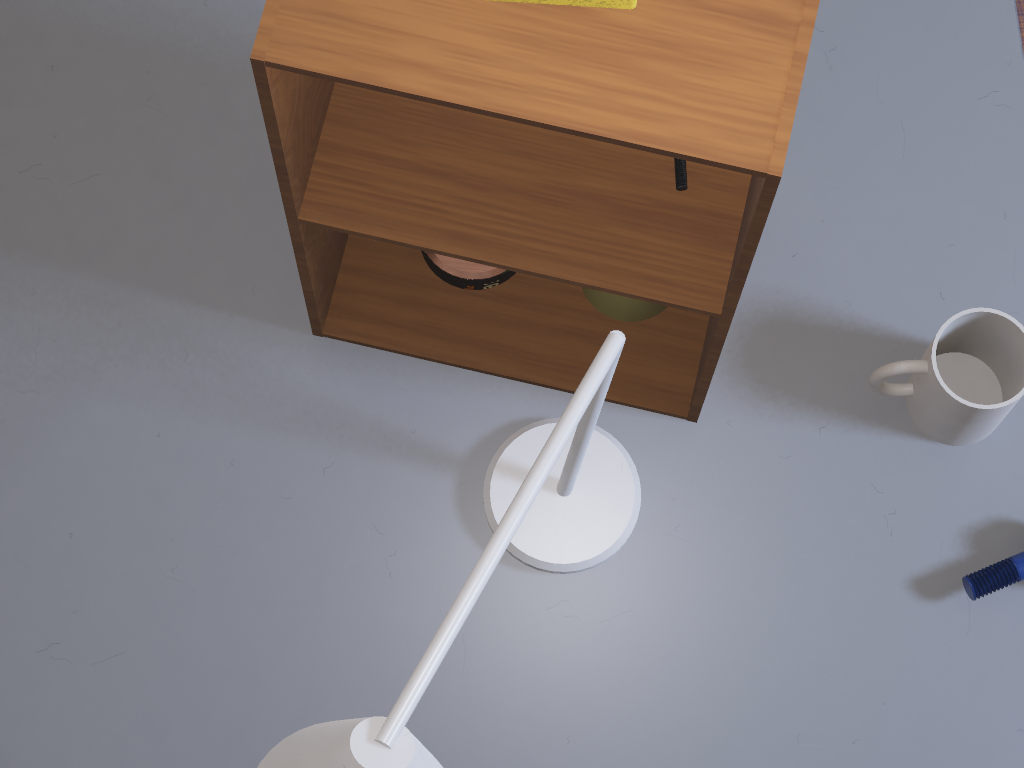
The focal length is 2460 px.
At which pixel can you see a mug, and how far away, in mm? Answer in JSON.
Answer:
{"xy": [969, 370], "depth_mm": 1865}

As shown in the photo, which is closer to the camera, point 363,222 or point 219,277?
point 363,222

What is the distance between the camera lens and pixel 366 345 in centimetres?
186.4

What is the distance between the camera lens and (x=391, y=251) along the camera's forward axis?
1879mm

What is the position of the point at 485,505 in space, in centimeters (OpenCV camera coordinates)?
(-2.0, 9.0, 182.2)

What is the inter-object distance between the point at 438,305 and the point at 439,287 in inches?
0.57

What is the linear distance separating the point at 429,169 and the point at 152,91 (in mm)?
388

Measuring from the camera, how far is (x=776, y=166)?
1.340 m

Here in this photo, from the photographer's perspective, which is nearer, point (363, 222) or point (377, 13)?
point (377, 13)

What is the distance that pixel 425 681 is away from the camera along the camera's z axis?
4.918 ft

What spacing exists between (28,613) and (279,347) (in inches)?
10.72

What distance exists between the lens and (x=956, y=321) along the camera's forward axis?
5.826ft

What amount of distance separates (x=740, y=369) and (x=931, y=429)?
150 mm

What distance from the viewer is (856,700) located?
5.908 ft

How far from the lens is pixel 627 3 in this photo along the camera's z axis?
135.4 centimetres

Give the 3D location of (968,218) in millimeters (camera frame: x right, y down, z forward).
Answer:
(353, -128, 1901)

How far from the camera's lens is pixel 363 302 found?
1.868 m
